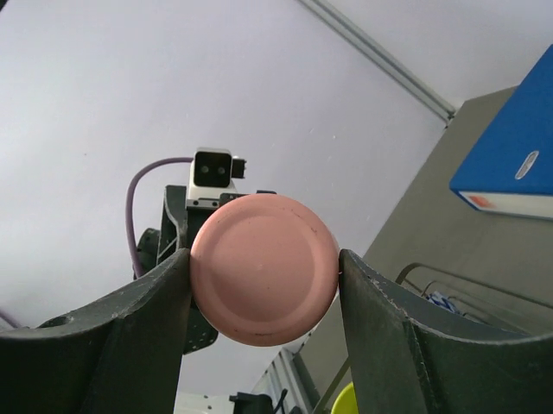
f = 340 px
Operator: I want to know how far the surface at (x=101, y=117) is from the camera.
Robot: 73.6 centimeters.
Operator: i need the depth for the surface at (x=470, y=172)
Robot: 49.2 centimeters.
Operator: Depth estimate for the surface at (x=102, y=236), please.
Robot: 76.4 centimeters.
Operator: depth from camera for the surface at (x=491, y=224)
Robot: 50.4 centimeters.
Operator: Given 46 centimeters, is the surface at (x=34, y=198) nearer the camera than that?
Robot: No.
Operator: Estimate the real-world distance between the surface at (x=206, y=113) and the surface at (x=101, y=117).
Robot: 22.6 centimeters.
